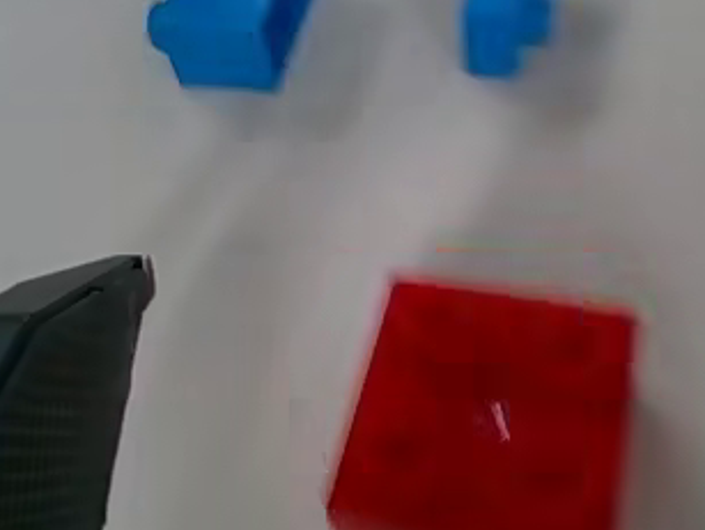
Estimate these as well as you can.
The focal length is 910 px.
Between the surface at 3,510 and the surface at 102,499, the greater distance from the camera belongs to the surface at 102,499.
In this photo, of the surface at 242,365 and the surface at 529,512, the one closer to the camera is the surface at 529,512.
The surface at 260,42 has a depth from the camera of 161 mm.
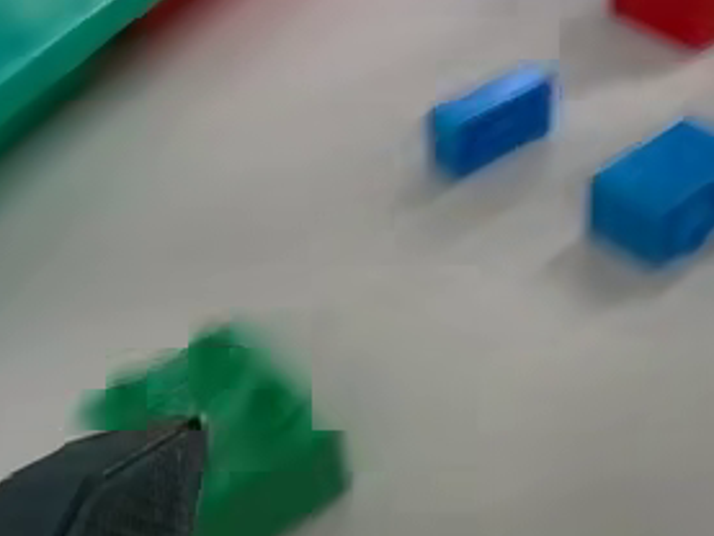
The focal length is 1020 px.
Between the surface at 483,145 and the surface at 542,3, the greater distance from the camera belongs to the surface at 542,3.
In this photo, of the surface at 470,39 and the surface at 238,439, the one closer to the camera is the surface at 238,439.
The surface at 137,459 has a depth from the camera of 84 mm.
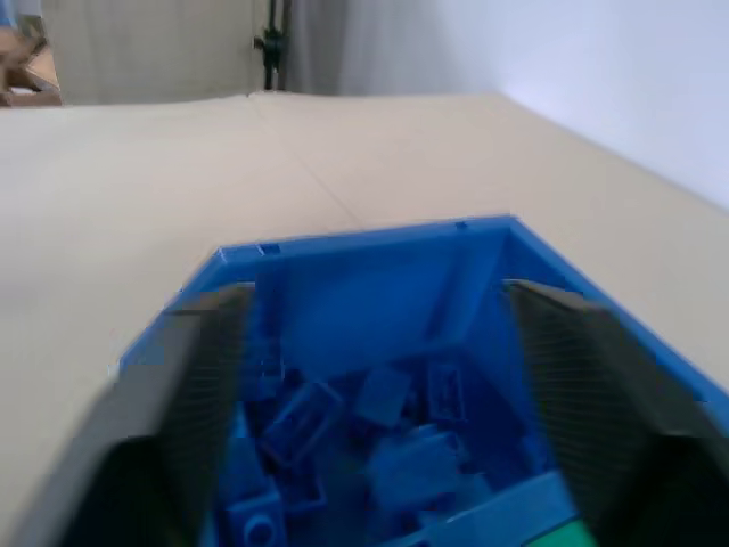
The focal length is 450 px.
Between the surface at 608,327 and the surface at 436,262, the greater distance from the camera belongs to the surface at 436,262.
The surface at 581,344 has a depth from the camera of 71 mm.
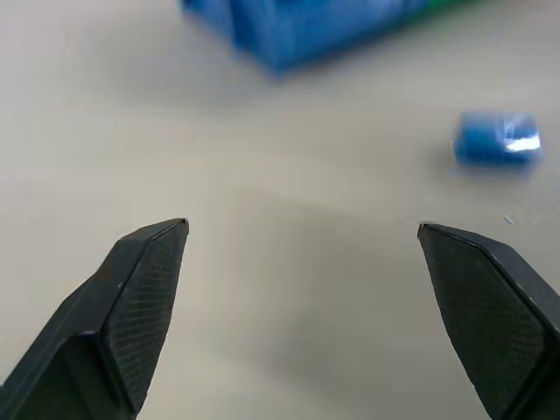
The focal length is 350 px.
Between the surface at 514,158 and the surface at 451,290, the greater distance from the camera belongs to the surface at 514,158.
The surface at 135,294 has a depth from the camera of 66 mm.
